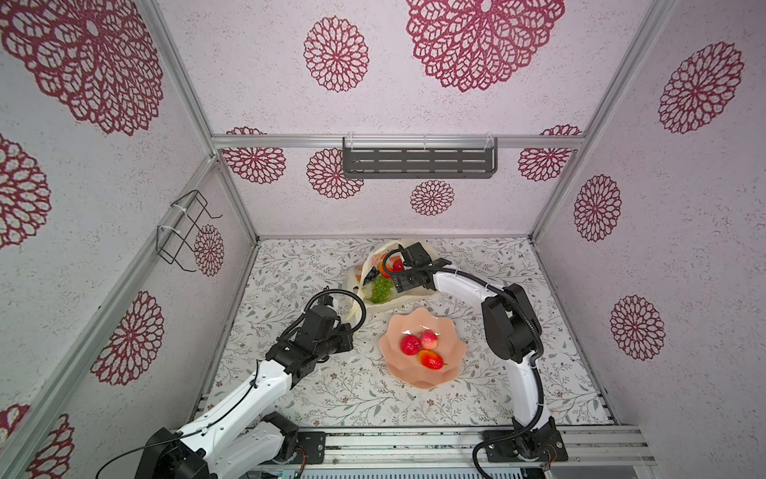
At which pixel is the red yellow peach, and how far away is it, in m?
(430, 340), 0.885 m
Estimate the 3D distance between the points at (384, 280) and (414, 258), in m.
0.28
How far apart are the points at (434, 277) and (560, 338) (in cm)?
54.4
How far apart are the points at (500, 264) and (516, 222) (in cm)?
21.8
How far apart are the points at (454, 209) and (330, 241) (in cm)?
52.1
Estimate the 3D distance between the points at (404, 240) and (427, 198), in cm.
32.3
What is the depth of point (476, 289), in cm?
62.8
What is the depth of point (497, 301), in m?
0.57
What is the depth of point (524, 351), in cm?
60.2
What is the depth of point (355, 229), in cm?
125.2
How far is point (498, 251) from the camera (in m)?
1.20
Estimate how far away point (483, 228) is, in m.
1.27
